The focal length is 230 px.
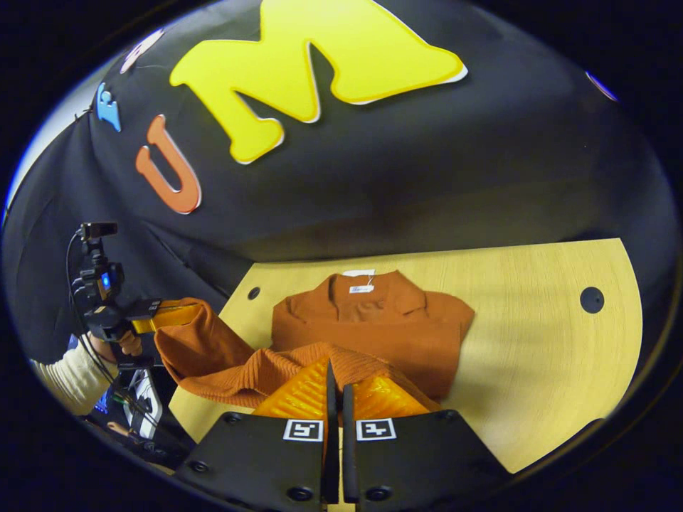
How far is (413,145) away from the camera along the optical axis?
24.9 cm

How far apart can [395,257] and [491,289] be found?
0.238 metres

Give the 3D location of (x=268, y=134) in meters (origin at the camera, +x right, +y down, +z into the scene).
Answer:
(-0.108, -0.208, 0.285)

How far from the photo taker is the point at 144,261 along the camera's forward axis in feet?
2.285

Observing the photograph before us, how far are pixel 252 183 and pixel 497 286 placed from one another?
49.7cm

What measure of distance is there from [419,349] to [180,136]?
62.6cm

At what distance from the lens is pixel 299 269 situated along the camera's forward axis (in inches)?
26.46

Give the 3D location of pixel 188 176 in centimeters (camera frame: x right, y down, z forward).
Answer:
(-34.6, -20.7, 40.5)

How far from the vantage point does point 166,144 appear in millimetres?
323

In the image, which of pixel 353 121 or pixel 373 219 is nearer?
pixel 353 121

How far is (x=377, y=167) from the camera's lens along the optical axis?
0.973 ft

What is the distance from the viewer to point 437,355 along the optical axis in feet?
0.979

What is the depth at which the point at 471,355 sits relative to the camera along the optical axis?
28.3cm

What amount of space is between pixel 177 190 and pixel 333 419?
631mm

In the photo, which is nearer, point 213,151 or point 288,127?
point 288,127

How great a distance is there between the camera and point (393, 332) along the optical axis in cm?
37.4

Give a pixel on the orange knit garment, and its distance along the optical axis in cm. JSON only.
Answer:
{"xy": [373, 324], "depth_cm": 40.8}

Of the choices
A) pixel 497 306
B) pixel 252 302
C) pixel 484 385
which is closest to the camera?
pixel 484 385
